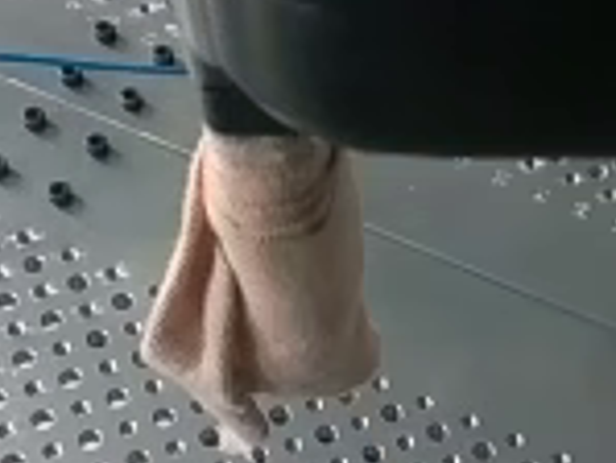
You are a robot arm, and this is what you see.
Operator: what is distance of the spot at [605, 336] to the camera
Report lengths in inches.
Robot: It's roughly 20.8 inches from the lens.
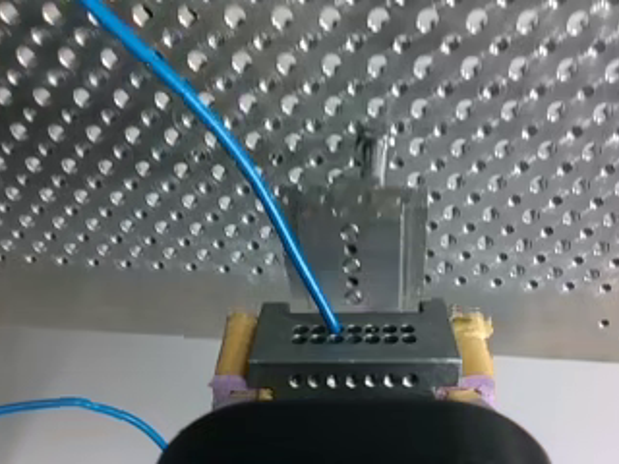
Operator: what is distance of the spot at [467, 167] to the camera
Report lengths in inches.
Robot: It's roughly 11.1 inches from the lens.
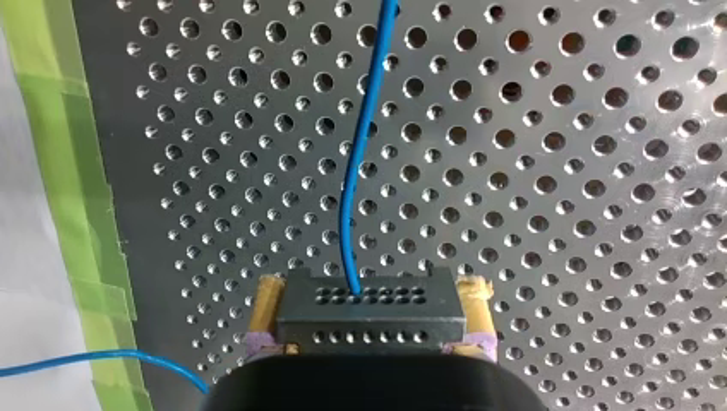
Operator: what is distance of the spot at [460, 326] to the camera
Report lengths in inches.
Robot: It's roughly 4.6 inches from the lens.
